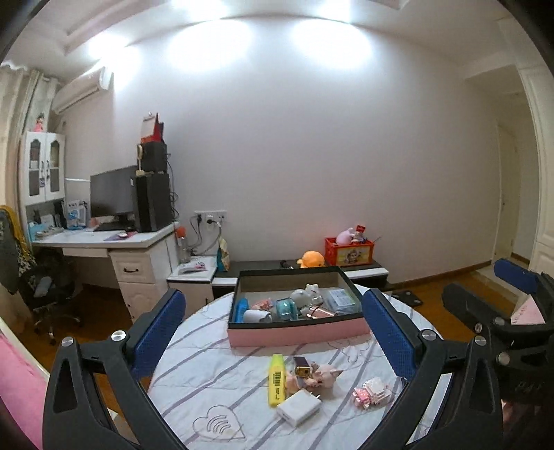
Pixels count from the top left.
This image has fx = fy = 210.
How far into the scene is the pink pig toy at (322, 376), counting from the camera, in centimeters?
23.9 centimeters
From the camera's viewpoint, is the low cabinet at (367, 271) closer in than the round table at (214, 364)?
nope
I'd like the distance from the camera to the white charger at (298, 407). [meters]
0.201 meters
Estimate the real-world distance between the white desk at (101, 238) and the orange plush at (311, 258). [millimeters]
1391 millimeters
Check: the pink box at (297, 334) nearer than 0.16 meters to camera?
nope
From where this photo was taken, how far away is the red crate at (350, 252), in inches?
54.8 inches
